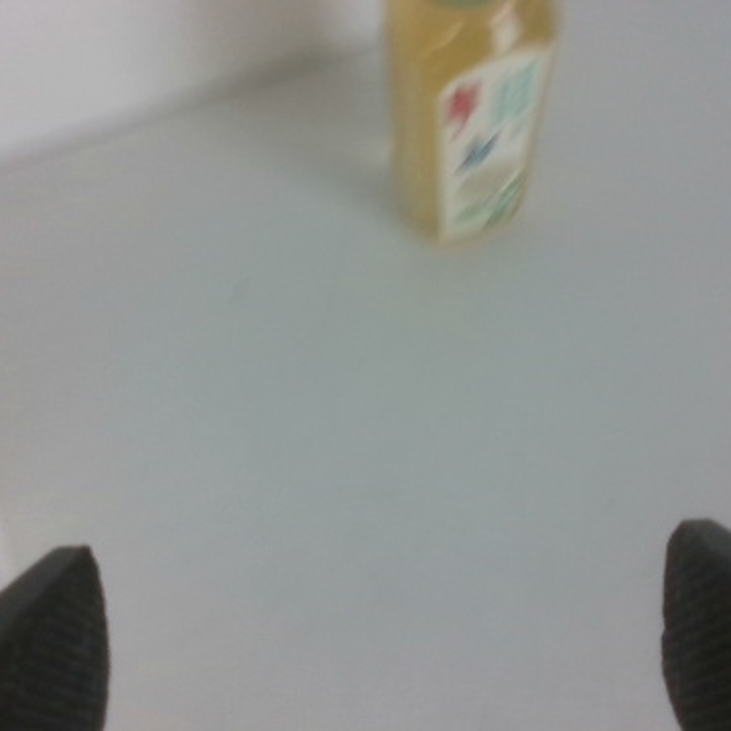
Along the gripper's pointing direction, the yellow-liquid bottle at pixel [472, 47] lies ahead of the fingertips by 27.4 centimetres.
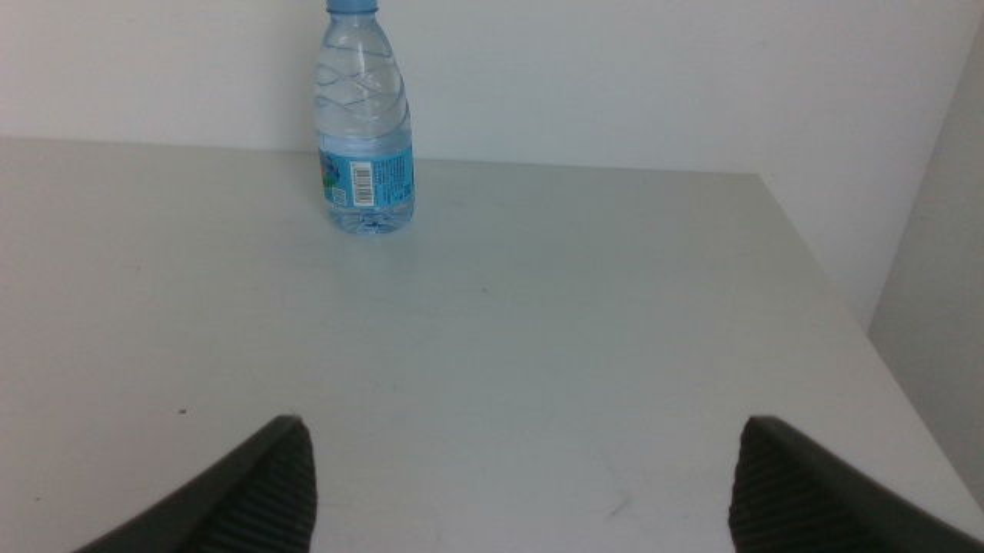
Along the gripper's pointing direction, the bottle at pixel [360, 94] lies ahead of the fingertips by 38.4 centimetres.
